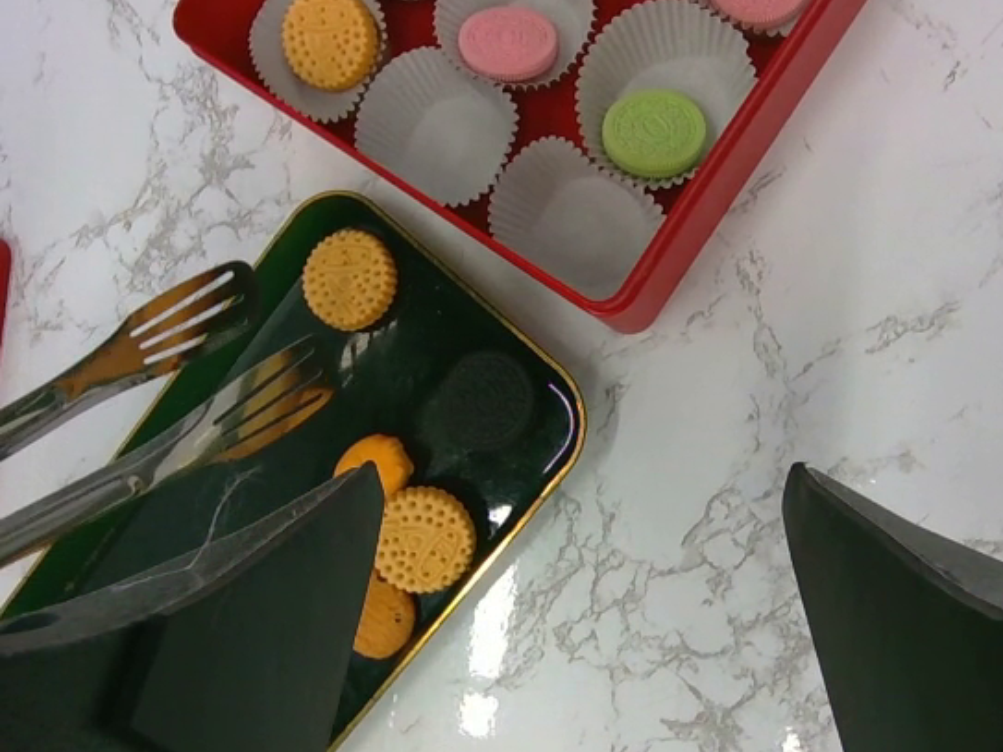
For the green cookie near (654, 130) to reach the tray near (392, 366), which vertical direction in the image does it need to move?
down

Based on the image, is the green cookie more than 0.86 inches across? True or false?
true

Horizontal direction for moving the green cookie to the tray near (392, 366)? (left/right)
left

